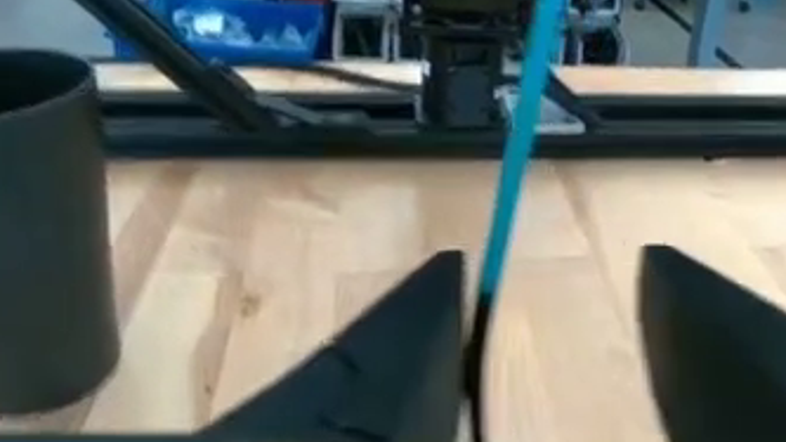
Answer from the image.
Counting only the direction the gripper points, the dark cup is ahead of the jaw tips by 13.5 cm.
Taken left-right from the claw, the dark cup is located 16.9 cm left.
